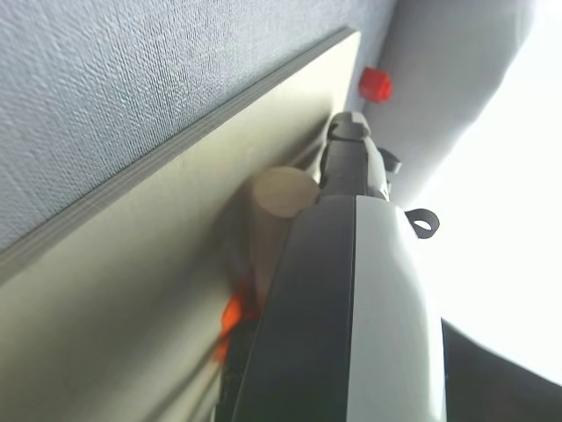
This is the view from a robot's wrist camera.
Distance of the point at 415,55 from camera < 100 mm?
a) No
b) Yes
a) No
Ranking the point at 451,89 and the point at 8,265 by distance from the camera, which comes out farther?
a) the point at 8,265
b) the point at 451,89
b) the point at 451,89
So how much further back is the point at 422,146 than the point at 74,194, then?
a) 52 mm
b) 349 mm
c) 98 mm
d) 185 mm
d) 185 mm
